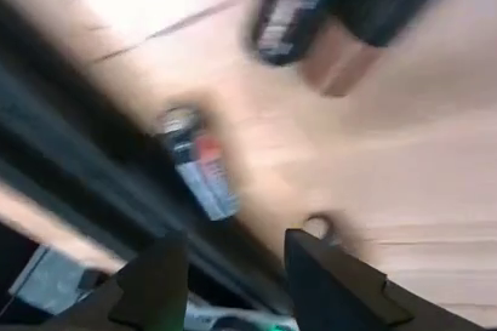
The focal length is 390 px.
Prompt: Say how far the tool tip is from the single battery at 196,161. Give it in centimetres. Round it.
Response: 3 centimetres.

